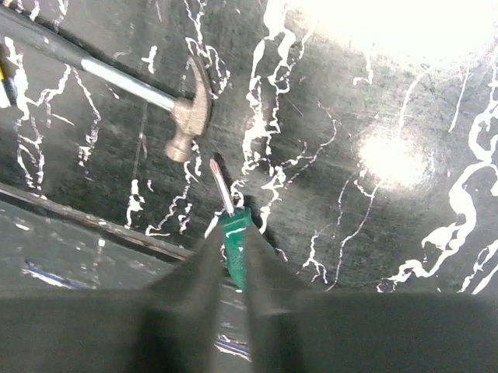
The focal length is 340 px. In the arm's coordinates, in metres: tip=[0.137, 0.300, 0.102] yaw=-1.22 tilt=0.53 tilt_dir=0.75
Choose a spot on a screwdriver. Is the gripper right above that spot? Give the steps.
Screwdriver: at (223, 186)
Going straight down, the gripper lands at: (252, 167)
Gap right in the image ≈ -0.019 m
Gap up in the image ≈ -0.015 m
Image right, in the arm's axes = (cos(yaw), sin(yaw)) = (cos(-1.22), sin(-1.22)) = (0.344, -0.939)
Image up, in the arm's axes = (-sin(yaw), cos(yaw)) = (0.939, 0.344)
Move = gap right × image right + gap up × image up = -0.019 × (0.344, -0.939) + (-0.015) × (0.939, 0.344) = (-0.021, 0.013) m
Target = tip + move = (0.137, 0.300) + (-0.021, 0.013) = (0.116, 0.313) m
Length of the move = √((-0.021)² + 0.013²) = 0.025 m
Lined up (within 0.02 m)? 0.025 ≥ 0.02, so no
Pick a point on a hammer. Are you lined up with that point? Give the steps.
Hammer: at (177, 116)
Going straight down, the gripper lands at: (252, 167)
Gap right in the image ≈ -0.043 m
Gap up in the image ≈ 0.036 m
Image right, in the arm's axes = (cos(yaw), sin(yaw)) = (cos(-1.22), sin(-1.22)) = (0.344, -0.939)
Image up, in the arm's axes = (-sin(yaw), cos(yaw)) = (0.939, 0.344)
Move = gap right × image right + gap up × image up = -0.043 × (0.344, -0.939) + 0.036 × (0.939, 0.344) = (0.019, 0.053) m
Target = tip + move = (0.137, 0.300) + (0.019, 0.053) = (0.156, 0.353) m
Length of the move = √(0.019² + 0.053²) = 0.056 m
Lined up (within 0.02 m)? 0.056 ≥ 0.02, so no
